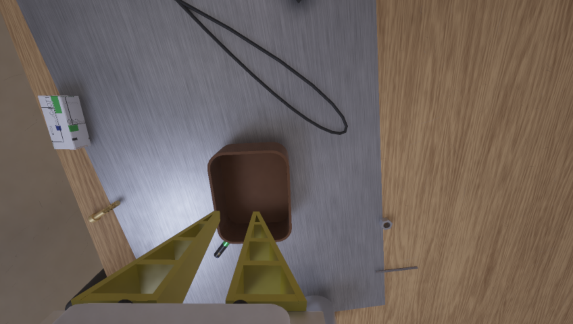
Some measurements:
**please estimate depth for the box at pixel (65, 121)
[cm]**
26.1 cm

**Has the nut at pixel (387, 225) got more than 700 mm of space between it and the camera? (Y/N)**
N

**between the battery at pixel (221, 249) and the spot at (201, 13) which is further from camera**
the battery at pixel (221, 249)

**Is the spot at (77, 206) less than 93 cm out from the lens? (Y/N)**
Y

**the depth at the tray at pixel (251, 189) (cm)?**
31.5 cm

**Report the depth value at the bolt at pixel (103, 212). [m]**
0.315 m

